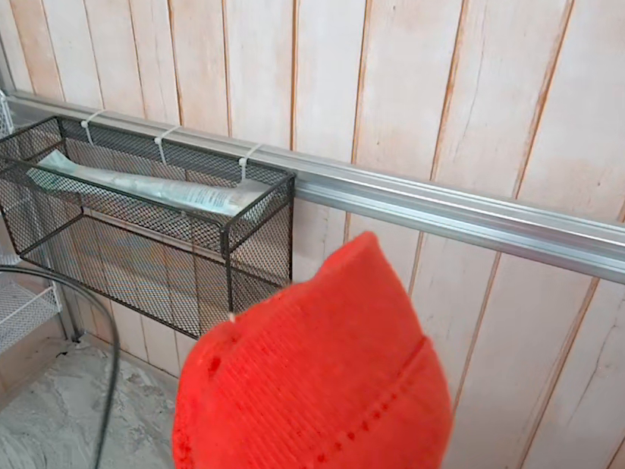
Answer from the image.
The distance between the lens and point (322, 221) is 55 cm.
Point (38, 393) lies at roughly 72 cm from the camera.
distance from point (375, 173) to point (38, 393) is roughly 61 cm
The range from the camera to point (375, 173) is 47 cm.
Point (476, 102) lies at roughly 43 cm from the camera.
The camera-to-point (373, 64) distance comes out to 45 cm.
